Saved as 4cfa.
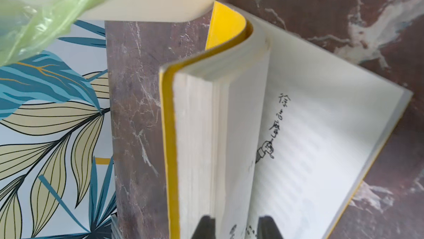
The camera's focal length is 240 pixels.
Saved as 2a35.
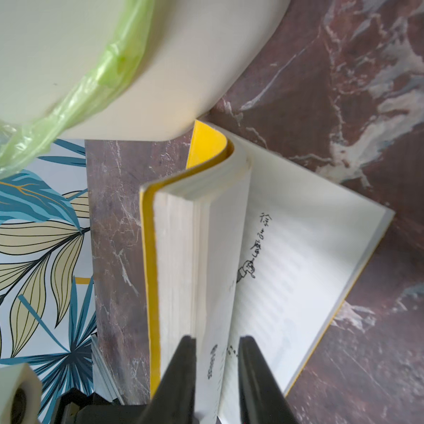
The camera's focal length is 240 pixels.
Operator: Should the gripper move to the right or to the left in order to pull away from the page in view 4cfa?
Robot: left
